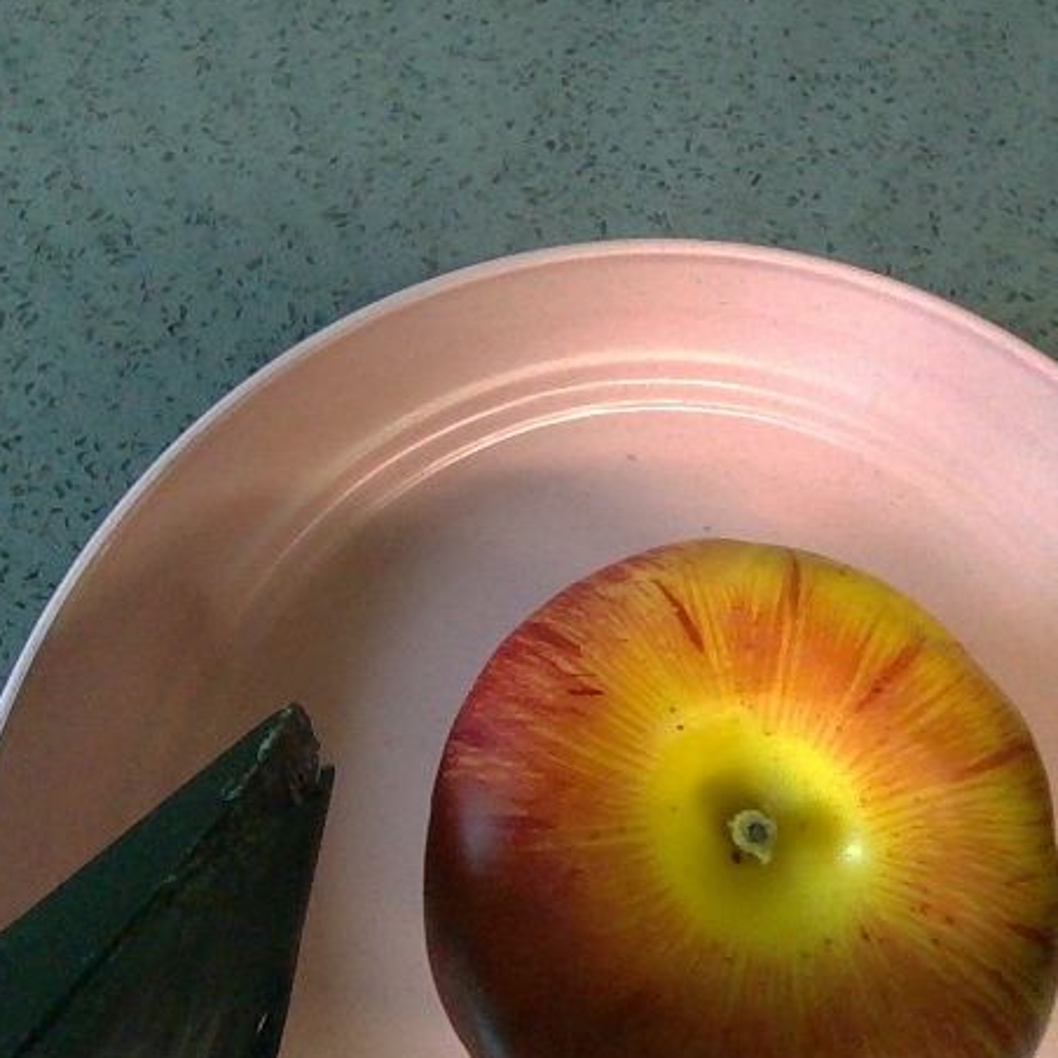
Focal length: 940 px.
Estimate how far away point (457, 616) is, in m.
0.16
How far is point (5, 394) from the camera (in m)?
0.18
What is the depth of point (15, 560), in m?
0.17
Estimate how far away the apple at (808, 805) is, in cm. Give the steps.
Real size: about 6.3 cm
Endpoints: (431, 805), (1049, 805)
Size in the image = 1049 - 431 = 618 px
Distance from the camera = focal length * real size / size in the image = 940 * 6.3 / 618 = 9.6 cm
